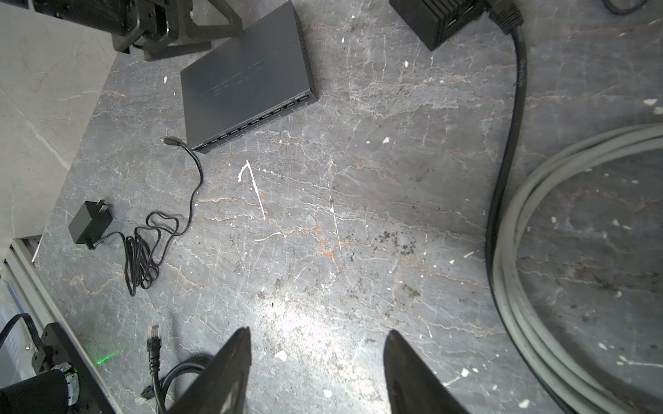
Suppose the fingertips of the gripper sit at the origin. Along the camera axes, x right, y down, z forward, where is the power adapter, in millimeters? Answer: (-321, -32, 233)
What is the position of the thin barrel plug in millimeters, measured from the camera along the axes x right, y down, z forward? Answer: (-203, -86, 320)
